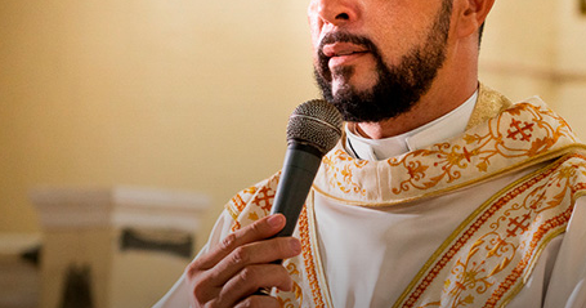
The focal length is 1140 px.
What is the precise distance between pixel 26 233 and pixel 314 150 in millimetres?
4646

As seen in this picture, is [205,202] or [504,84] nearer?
[205,202]

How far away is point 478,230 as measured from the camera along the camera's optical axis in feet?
5.92

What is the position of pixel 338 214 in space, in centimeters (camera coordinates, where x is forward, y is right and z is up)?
(192, 8, -10)

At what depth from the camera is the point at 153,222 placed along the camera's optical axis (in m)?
3.70

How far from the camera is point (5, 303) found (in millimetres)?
3905

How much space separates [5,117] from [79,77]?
581 mm

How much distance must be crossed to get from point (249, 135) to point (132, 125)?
74cm

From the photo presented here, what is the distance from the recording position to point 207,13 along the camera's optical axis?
5.42m

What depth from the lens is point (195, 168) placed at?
5.32 m

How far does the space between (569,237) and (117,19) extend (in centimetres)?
430

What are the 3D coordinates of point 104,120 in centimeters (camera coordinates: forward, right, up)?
(569, -92, 16)

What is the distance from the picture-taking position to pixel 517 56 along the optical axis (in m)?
5.03

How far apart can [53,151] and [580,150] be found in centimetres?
438

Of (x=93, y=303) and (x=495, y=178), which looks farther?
(x=93, y=303)

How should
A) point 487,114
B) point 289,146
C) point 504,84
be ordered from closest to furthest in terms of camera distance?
point 289,146, point 487,114, point 504,84

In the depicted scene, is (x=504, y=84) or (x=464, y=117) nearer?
(x=464, y=117)

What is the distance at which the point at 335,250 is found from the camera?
6.21 ft

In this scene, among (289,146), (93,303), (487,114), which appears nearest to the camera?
(289,146)

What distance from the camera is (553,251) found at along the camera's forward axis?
1714 mm

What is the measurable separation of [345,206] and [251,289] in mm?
455

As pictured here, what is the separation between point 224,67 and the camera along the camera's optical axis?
5.31 meters

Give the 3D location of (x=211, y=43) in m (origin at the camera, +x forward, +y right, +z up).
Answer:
(5.39, -0.38, 0.52)
